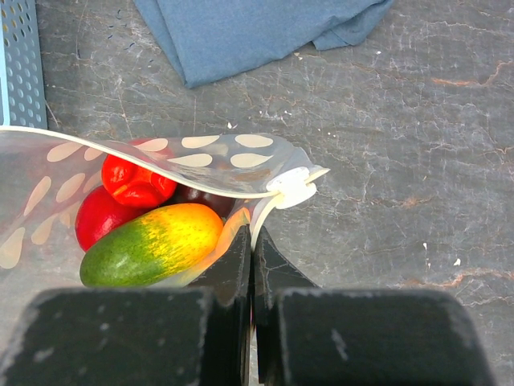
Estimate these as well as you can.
Pushed sideways the long way to the frame's border, which border does the red fruit near (100, 215) hit, left or right?
right
Quick one, camera's view: which side of the red fruit near (100, 215) is farther from the gripper, right or left?
left
